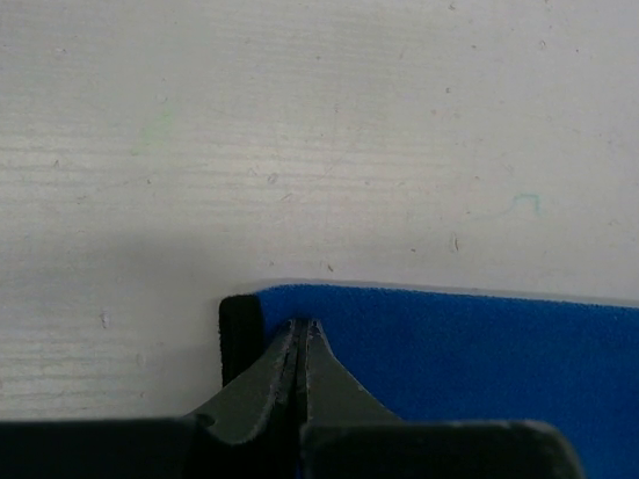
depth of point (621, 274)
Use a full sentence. In this image, the depth of point (621, 274) is roughly 0.192 m.
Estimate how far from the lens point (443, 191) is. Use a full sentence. Point (443, 191) has a depth from the camera of 0.167 m.
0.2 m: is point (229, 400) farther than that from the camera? No.
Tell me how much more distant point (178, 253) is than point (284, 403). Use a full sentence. Point (178, 253) is farther from the camera than point (284, 403) by 0.059 m.
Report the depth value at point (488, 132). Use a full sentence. The camera is separated from point (488, 132) by 0.172 m.
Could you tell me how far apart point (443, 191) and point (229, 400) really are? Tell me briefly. Straight-line distance, point (443, 191) to point (229, 400): 0.115 m.
